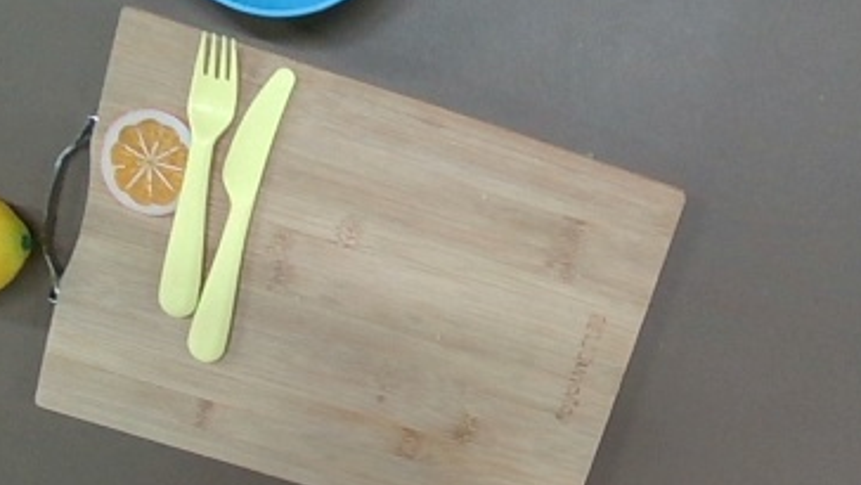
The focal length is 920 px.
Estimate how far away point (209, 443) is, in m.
0.55
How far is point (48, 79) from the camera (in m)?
0.51
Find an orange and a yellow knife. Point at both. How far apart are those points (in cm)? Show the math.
Orange: at (145, 150), depth ≈ 50.4 cm
Yellow knife: at (249, 150), depth ≈ 50.7 cm
Difference in the image plane ≈ 5.7 cm
Depth difference = 50.7 − 50.4 = 0.3 cm
Distance = √(difference in the image plane² + depth difference²) = √(5.7² + 0.3²) = 5.7 cm
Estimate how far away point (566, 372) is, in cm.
54.5
